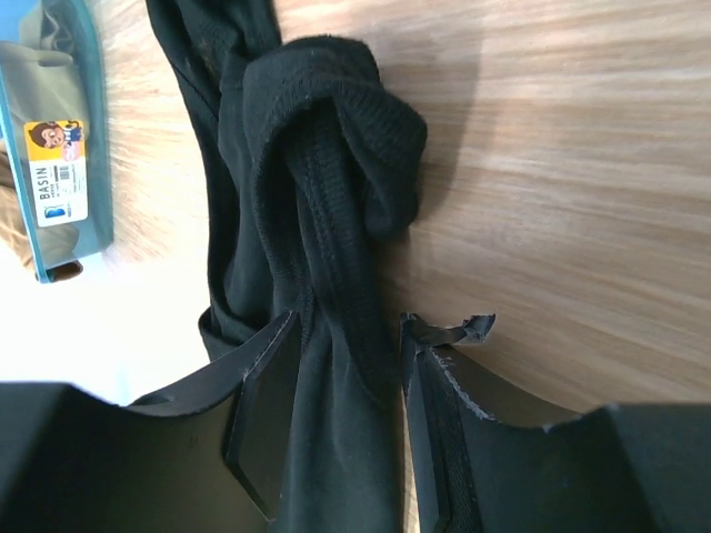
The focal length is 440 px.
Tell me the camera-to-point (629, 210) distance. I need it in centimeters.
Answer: 9.1
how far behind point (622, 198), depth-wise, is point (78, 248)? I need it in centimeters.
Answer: 42.4
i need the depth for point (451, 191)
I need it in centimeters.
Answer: 12.5
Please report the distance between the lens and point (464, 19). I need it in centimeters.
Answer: 11.0
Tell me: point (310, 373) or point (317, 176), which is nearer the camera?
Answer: point (317, 176)
